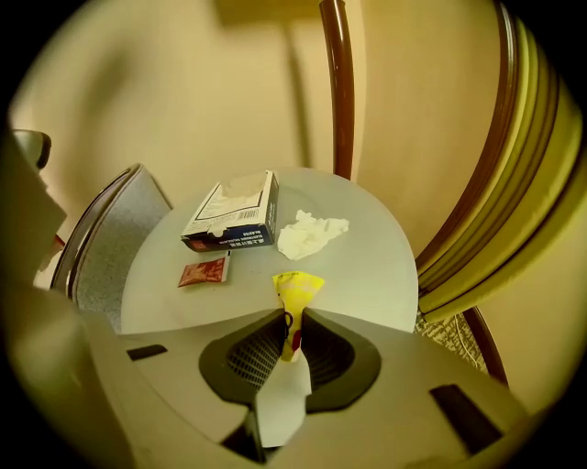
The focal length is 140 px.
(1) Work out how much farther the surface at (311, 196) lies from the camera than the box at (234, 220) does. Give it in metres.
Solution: Approx. 0.086 meters.
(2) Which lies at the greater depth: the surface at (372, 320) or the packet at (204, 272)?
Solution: The packet at (204, 272).
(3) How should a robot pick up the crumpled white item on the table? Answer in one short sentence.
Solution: Pinch it gently from above, since it looks soft and light.
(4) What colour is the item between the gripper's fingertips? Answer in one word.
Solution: Yellow
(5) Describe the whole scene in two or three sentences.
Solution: A gripper with black fingertips reaches over a round, pale table that holds a box, a small red packet, a crumpled white tissue and a yellow wrapper. Chairs stand around the table, and some on the right appear to be stacked. A plain beige wall is in the background.
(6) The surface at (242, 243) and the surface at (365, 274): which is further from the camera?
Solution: The surface at (242, 243).
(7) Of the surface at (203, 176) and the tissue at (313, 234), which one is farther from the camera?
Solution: The surface at (203, 176).
